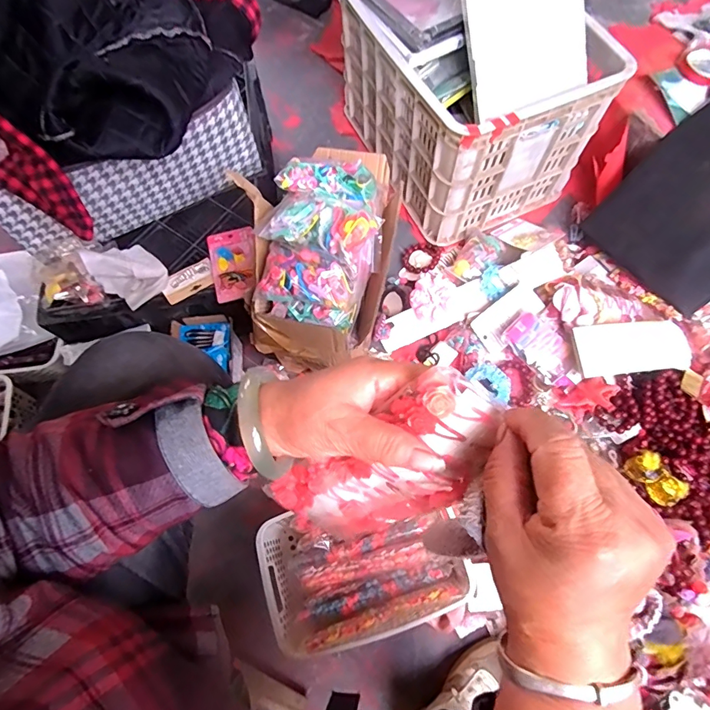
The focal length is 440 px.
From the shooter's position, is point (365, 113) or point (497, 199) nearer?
point (497, 199)

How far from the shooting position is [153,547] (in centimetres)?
38.9

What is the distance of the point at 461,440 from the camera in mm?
254

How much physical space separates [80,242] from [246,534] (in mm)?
557

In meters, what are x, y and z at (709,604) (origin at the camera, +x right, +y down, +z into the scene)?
(0.513, 0.362, 0.637)

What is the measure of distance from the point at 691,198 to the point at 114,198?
3.255ft

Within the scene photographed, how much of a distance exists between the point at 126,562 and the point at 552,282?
824 millimetres

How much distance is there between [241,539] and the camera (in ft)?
2.457

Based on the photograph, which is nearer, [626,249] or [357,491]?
[357,491]

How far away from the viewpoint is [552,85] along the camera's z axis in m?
0.768

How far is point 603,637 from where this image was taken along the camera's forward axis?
0.192m

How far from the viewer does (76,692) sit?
201mm

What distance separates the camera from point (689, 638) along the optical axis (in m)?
0.596

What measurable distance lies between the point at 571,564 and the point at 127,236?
81.9 centimetres

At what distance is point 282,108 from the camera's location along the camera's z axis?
110.1cm

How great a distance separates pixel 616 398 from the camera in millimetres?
787

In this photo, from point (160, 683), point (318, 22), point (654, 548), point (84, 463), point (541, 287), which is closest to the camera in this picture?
point (654, 548)

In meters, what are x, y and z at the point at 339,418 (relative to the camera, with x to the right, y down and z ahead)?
(-0.008, 0.036, 0.248)

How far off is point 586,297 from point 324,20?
43.41 inches

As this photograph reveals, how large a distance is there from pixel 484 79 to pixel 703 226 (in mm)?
480

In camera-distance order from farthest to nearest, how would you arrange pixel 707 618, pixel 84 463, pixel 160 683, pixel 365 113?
pixel 365 113 > pixel 707 618 > pixel 84 463 > pixel 160 683

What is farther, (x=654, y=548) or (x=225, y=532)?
(x=225, y=532)

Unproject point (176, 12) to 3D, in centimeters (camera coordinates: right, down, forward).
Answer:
(-23.8, -45.7, 58.7)
